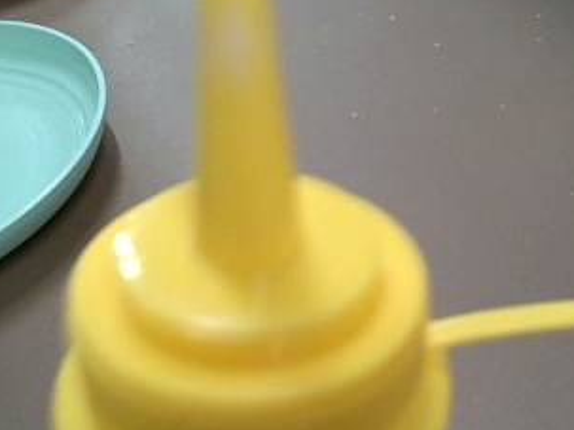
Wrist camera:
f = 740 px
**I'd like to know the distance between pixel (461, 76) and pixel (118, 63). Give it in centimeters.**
roughly 18.3 cm

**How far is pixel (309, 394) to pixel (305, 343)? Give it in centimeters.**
roughly 0.5 cm

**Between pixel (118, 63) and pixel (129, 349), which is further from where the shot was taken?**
pixel (118, 63)

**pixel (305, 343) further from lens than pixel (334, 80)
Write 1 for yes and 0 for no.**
0

